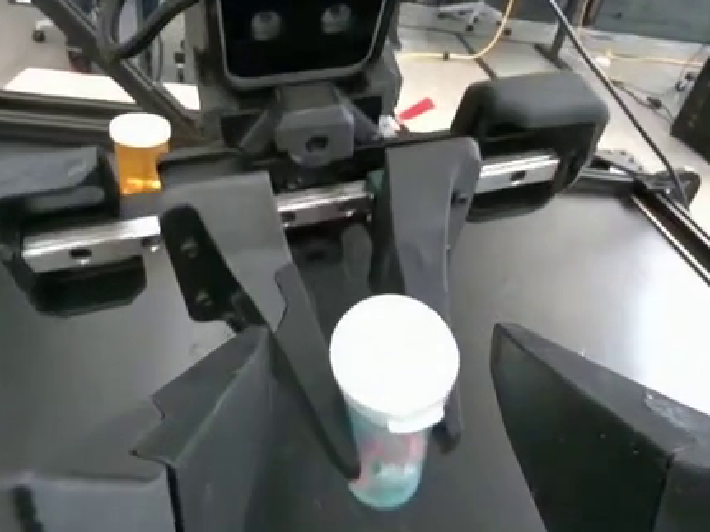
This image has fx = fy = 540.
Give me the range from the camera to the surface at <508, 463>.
It's 30.5 cm away.
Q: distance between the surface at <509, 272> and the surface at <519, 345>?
~37.6 cm
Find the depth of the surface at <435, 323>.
Estimated at 11.0 cm.
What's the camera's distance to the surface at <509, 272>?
45.5 cm.
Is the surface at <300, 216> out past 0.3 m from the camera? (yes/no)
No.
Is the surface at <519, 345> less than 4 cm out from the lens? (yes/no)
No.
